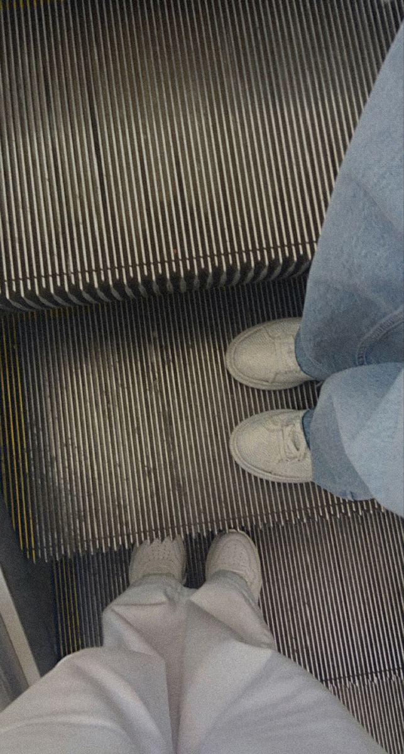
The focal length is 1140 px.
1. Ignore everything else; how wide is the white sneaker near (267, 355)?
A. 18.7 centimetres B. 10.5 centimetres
B
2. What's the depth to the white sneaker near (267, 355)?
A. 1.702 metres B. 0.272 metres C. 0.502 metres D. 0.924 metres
A
